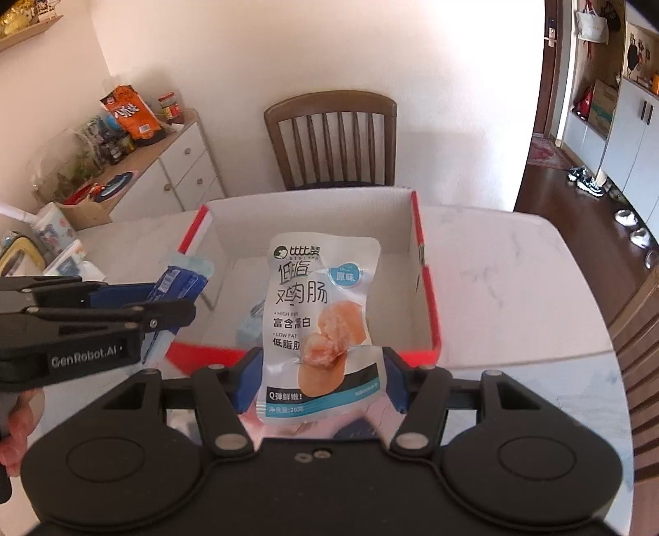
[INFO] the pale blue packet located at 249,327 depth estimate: 346 mm
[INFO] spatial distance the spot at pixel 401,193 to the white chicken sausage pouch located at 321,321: 256 mm
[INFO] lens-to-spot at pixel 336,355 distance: 143 mm
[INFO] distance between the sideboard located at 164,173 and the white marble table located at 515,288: 997 mm
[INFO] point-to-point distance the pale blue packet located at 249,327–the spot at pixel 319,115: 915 mm
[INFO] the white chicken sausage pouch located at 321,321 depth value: 152 mm
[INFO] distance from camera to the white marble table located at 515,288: 367 mm
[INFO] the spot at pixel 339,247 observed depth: 167 mm
